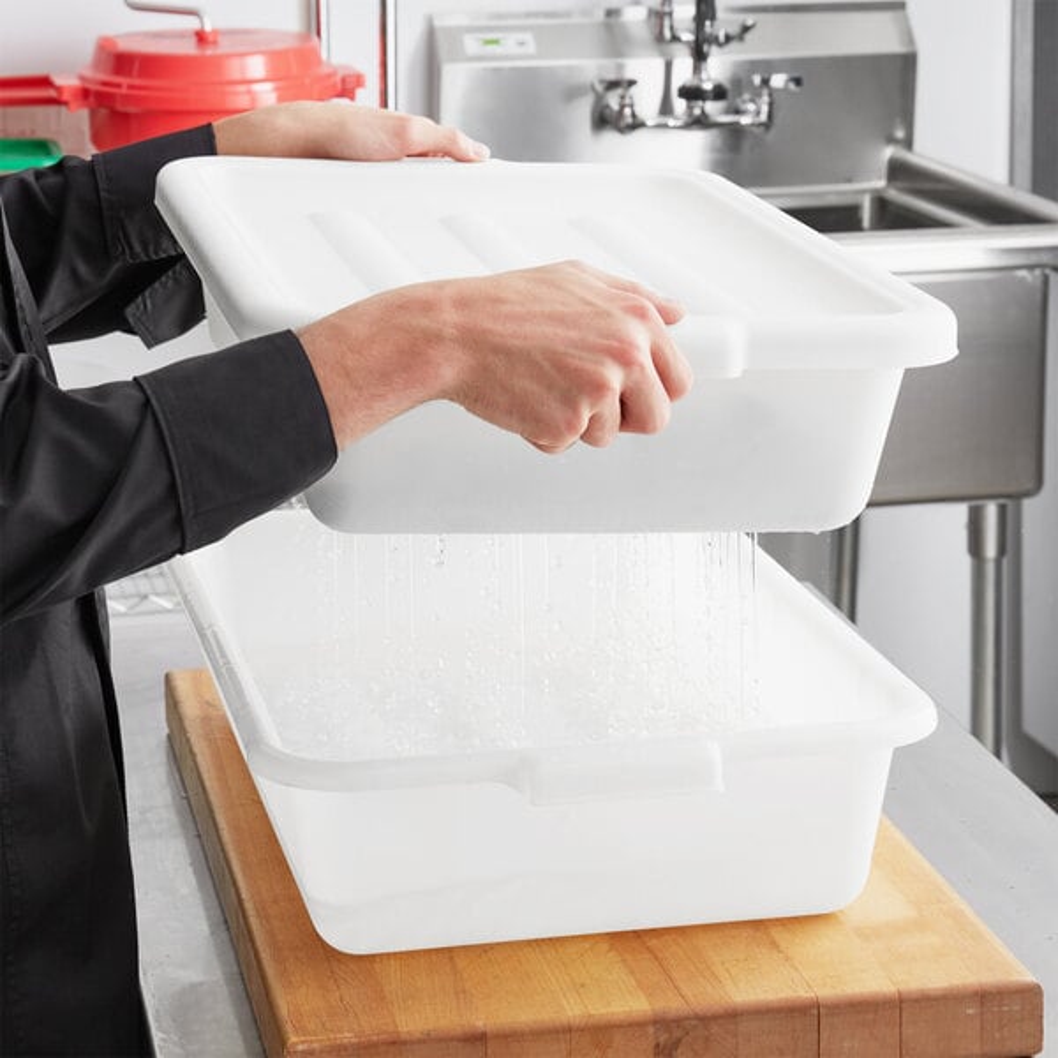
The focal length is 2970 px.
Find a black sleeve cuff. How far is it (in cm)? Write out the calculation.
Location: (240, 431)
Edge pixels: (193, 549), (279, 332)
Apparent span = √((279 − 193)² + (549 − 332)²) = 233 px
True span ≈ 13.1 cm
Distance from the camera = focal length × true span / apparent span = 2970 × 13.1 / 233 = 167.0 cm
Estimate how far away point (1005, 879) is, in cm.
204.4
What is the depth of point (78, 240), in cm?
217.0
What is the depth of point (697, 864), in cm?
186.5
